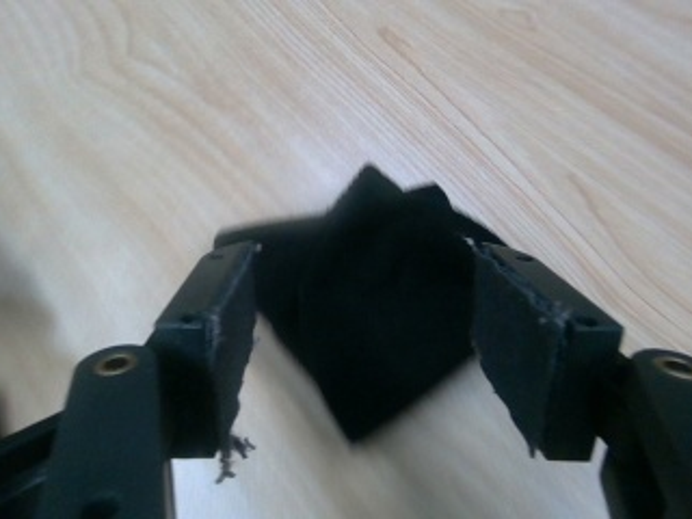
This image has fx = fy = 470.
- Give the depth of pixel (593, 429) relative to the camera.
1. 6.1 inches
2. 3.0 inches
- 2
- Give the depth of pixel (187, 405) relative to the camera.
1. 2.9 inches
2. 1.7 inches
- 1
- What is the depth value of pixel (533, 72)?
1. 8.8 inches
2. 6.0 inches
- 1
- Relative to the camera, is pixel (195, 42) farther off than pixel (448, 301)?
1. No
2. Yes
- 2
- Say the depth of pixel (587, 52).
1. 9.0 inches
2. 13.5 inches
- 1
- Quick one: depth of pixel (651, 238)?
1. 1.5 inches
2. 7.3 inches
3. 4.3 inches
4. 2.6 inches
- 2
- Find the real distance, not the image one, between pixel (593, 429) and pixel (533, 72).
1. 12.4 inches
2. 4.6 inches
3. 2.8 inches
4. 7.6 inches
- 4
